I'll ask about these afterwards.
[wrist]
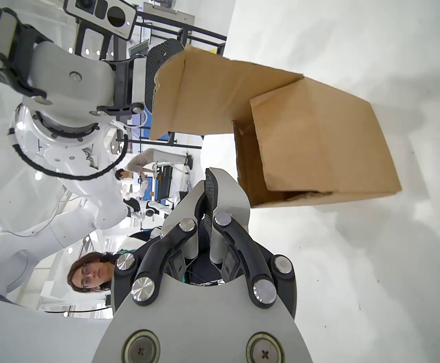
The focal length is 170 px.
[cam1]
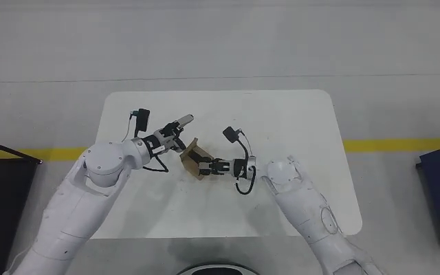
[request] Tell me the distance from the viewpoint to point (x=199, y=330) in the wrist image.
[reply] roughly 4.9 cm
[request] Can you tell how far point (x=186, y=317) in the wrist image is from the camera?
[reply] roughly 5.2 cm
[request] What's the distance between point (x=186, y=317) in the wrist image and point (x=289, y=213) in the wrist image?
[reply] roughly 19.2 cm
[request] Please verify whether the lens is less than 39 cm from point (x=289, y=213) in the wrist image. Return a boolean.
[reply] true
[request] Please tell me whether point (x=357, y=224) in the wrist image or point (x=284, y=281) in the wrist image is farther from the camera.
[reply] point (x=357, y=224) in the wrist image
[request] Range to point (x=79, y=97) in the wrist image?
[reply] roughly 12.4 cm
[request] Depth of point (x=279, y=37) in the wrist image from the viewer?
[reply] roughly 22.4 cm
